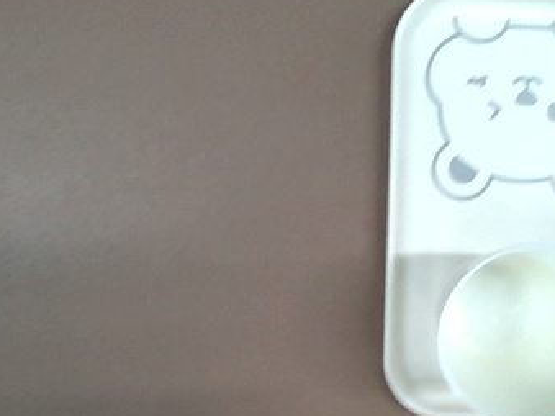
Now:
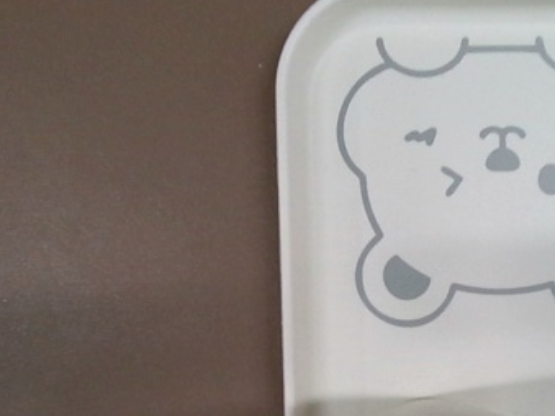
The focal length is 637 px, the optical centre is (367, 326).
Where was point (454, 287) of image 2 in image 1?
[491, 177]
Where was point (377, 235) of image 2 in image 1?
[446, 142]
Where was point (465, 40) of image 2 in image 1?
[508, 20]
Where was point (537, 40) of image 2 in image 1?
[553, 22]
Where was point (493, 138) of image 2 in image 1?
[521, 84]
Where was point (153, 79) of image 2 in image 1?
[311, 36]
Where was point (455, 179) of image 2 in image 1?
[497, 109]
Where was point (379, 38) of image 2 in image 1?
[455, 17]
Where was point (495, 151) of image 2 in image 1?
[522, 92]
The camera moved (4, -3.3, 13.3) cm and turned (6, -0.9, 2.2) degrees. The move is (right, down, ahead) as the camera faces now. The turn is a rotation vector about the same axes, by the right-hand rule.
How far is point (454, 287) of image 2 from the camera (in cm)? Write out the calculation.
In image 1: (491, 177)
Lens distortion: small
Corrected for the turn = (491, 177) rotated by (-6, 0.9, -2.2) degrees = (494, 241)
Parallax in y = 241 - 287 = -46 px
Pixels from centre = 241 - 326 = -85 px
Depth = (focal length * move down - pixels from centre * move ahead) / parallax = (637 * (-3.3) - (-85) * 13.3) / (-46) = (-2102.1 - (-1130.5)) / (-46) = -971.6 / (-46) = 21.1 cm
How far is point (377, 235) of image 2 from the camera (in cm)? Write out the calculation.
In image 1: (446, 142)
Lens distortion: small
Corrected for the turn = (446, 142) rotated by (-6, 0.9, -2.2) degrees = (448, 209)
Parallax in x = 448 - 377 = 71 px
Pixels from centre = 448 - 367 = 81 px
Depth = (focal length * move right - pixels from centre * move ahead) / parallax = (637 * 4 - 81 * 13.3) / 71 = (2548 - 1077.3) / 71 = 1470.7 / 71 = 20.7 cm
